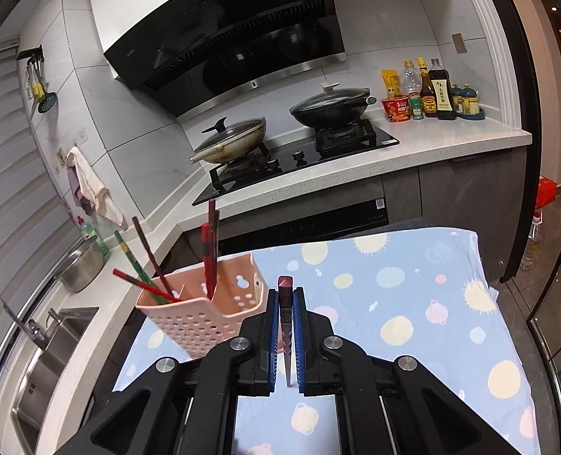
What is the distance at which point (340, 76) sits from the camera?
954mm

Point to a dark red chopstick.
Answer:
[285, 318]

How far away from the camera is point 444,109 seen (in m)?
0.717

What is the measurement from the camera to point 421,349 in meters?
0.234

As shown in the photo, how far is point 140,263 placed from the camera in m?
0.622

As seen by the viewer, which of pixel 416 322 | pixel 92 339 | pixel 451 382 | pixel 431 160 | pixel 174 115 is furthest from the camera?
pixel 174 115

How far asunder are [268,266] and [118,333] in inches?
16.06

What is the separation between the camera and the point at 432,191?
24.73 inches

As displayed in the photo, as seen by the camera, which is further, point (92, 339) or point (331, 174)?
point (331, 174)

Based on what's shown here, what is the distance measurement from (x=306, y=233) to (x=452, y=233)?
0.467m

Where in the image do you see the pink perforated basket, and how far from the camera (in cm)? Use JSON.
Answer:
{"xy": [207, 318], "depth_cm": 27.2}

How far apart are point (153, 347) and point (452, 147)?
2.962ft

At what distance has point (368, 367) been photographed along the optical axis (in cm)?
5.8

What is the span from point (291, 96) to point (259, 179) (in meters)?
0.555

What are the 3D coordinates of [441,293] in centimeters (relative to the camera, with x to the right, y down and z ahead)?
(23.7, 9.5, 28.6)

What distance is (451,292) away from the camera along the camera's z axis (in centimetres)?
27.7

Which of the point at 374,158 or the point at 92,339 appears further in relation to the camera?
the point at 374,158

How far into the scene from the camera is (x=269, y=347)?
0.251ft

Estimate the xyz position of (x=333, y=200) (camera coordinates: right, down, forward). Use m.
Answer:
(0.156, -0.080, 0.690)

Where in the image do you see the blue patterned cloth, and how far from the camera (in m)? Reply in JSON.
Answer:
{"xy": [420, 287], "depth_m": 0.312}
